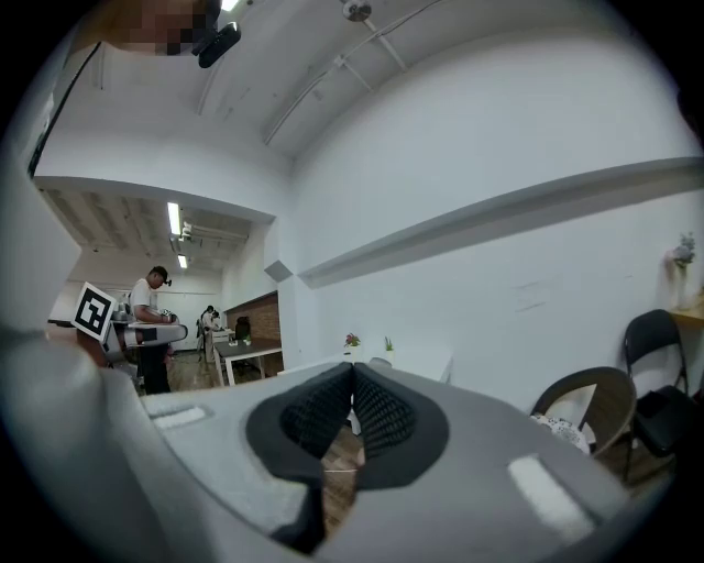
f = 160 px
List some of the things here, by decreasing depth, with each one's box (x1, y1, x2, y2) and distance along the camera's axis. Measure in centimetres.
- white desk: [213, 341, 282, 386]; 153.0 cm
- small green potted plant: [344, 333, 362, 362]; 115.7 cm
- flower vase: [348, 345, 362, 363]; 114.3 cm
- white desk: [278, 345, 453, 384]; 75.2 cm

